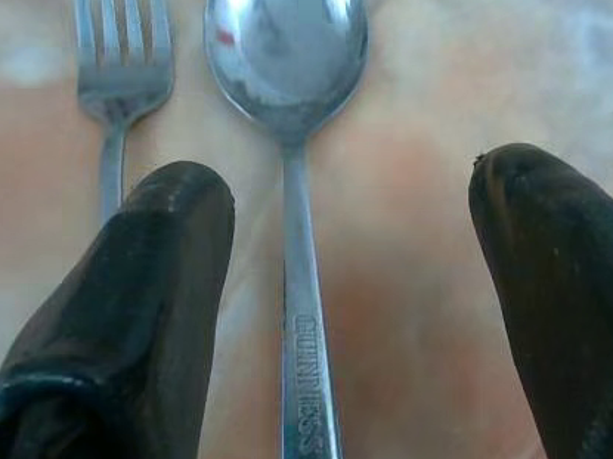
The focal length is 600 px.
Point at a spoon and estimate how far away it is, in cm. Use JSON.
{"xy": [291, 142], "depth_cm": 14.4}
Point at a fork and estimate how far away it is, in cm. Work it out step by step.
Position in the image: (115, 67)
Edges: (79, 75), (174, 71)
Size in the image = sqrt((174 - 79)^2 + (75 - 71)^2) = 95 px
Physical size: about 2.4 cm
Depth = focal length * physical size / size in the image = 600 * 2.4 / 95 = 15.2 cm
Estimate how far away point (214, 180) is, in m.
0.097
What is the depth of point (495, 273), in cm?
9.7
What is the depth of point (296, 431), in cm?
10.7
